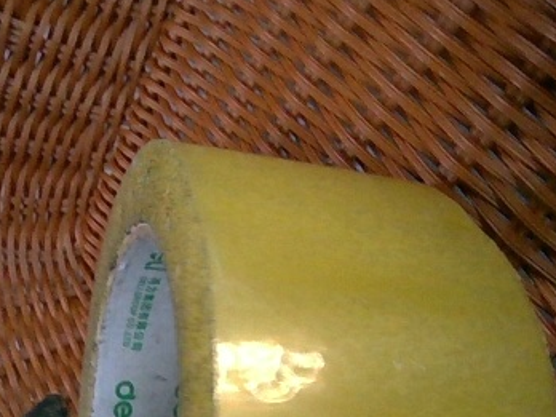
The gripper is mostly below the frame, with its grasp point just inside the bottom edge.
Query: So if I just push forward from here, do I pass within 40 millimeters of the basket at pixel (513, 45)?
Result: nope
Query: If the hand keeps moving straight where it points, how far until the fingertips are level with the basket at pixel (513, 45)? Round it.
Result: 6 centimeters
